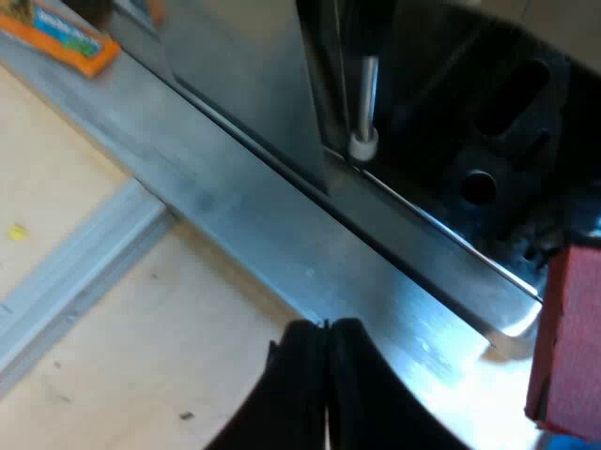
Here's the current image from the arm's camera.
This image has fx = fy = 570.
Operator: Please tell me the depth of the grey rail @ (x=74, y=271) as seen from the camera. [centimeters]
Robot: Estimated at 32.3 cm.
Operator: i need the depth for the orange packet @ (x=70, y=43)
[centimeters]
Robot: Close to 33.0 cm.
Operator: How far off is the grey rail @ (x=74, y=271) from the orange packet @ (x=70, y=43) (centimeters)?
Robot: 13.1 cm or so.
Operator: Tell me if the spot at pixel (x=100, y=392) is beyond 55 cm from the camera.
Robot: no
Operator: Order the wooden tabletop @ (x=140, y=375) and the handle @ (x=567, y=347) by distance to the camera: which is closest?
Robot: That would be the handle.
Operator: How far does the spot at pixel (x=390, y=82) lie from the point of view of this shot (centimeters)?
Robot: I'd say 30.7 cm.
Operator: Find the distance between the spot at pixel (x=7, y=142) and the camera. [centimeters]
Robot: Its depth is about 38.4 cm.
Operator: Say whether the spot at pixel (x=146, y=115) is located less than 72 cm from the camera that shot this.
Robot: yes
